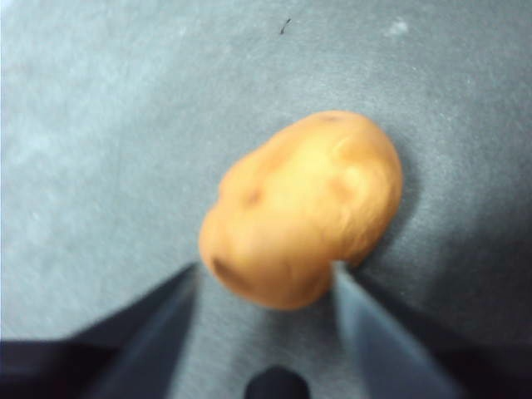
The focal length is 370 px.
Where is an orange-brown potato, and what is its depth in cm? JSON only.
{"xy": [311, 199], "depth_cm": 12.2}
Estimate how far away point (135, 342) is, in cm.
8.0
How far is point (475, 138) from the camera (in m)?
0.17
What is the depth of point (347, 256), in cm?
12.5
